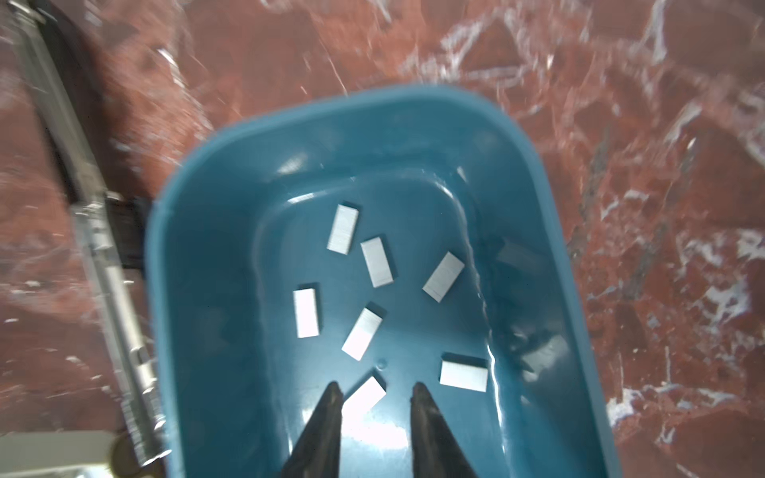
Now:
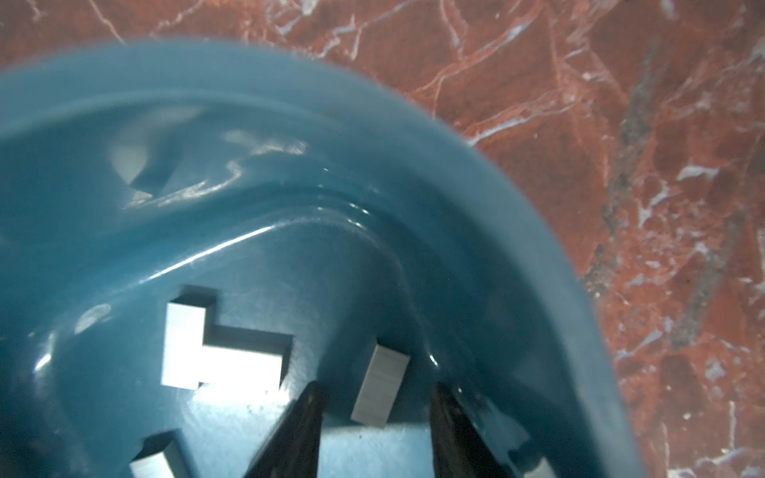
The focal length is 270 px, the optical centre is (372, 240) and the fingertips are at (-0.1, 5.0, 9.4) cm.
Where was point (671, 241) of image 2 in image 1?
[621, 231]
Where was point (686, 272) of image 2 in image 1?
[631, 252]
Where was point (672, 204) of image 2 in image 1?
[621, 210]
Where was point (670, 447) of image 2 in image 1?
[624, 370]
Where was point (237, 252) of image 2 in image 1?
[376, 186]
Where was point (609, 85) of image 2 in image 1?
[583, 142]
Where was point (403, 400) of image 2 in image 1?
[454, 289]
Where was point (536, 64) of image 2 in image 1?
[544, 125]
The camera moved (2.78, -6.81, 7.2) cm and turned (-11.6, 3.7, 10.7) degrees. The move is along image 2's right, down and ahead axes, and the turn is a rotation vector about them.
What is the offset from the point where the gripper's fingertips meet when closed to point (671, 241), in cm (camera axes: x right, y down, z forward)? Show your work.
In image 1: (621, 231)
Lens distortion: small
Without the rotation = (621, 231) rotated by (11.6, -3.7, -10.7) degrees = (590, 133)
Disparity in y = 133 − 241 = -108 px
Pixels from centre = 133 − 240 = -107 px
Depth = (focal length × move down − pixels from centre × move ahead) ÷ disparity = (270 × (-6.81) − (-107) × 7.2) ÷ (-108) = (-1838.7 − (-770.4)) ÷ (-108) = -1068.3 ÷ (-108) = 9.9 cm
Right of the camera = (x − centre x) × depth ÷ focal length = (671 − 372) × 9.9 ÷ 270 = 11.0 cm
Down from the camera = (y − centre y) × depth ÷ focal length = (241 − 240) × 9.9 ÷ 270 = 0.0 cm
Offset = (right, down, depth) − fingertips = (11.0, 0.0, 9.9) − (-0.1, 5.0, 9.4) = (11.1, -5.0, 0.5) cm
Between the fingers? no
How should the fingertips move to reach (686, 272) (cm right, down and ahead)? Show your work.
In image 1: (631, 252)
Lens distortion: small
Without the rotation = (631, 252) rotated by (11.6, -3.7, -10.7) degrees = (599, 152)
Disparity in y = 152 − 272 = -120 px
Pixels from centre = 152 − 240 = -88 px
Depth = (focal length × move down − pixels from centre × move ahead) ÷ disparity = (270 × (-6.81) − (-88) × 7.2) ÷ (-120) = (-1838.7 − (-633.6)) ÷ (-120) = -1205.1 ÷ (-120) = 10.0 cm
Right of the camera = (x − centre x) × depth ÷ focal length = (686 − 372) × 10.0 ÷ 270 = 11.6 cm
Down from the camera = (y − centre y) × depth ÷ focal length = (272 − 240) × 10.0 ÷ 270 = 1.2 cm
Offset = (right, down, depth) − fingertips = (11.6, 1.2, 10.0) − (-0.1, 5.0, 9.4) = (11.7, -3.8, 0.6) cm
Between the fingers? no
